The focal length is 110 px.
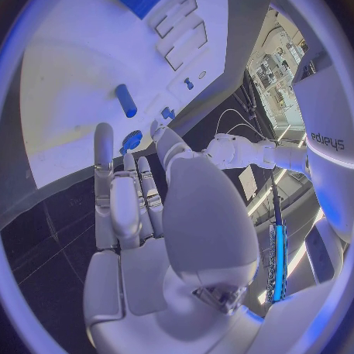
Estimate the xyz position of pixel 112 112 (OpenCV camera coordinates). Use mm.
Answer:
(-110, -87, 143)

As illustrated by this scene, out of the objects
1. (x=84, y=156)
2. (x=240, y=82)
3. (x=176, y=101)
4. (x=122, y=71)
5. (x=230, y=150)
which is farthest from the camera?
(x=240, y=82)

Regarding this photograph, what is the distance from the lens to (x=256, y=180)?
1.05 meters

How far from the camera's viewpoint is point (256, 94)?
981mm

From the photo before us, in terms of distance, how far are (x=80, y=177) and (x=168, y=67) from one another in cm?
30.6

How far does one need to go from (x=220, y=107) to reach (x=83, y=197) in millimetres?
1080

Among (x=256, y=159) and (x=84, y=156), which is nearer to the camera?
(x=84, y=156)

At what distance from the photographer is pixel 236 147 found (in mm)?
360

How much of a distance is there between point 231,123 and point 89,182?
1087 millimetres

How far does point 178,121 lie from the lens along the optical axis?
419 mm

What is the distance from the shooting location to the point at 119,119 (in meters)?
0.17

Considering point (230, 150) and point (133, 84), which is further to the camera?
point (230, 150)

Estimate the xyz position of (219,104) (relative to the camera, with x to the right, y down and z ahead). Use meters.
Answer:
(0.282, -0.385, 0.606)

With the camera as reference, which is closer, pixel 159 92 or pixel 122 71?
pixel 122 71

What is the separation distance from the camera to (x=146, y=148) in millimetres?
427

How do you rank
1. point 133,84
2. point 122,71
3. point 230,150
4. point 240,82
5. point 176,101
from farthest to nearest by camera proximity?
point 240,82, point 230,150, point 176,101, point 133,84, point 122,71

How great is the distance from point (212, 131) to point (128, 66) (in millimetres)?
720

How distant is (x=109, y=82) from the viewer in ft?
0.31

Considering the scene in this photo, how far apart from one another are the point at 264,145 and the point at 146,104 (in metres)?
0.53

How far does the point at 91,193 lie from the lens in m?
0.57

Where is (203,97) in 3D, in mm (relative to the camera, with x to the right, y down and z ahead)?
(103, -245, 355)

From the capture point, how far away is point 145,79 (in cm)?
13.3

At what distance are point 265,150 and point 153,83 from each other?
528mm
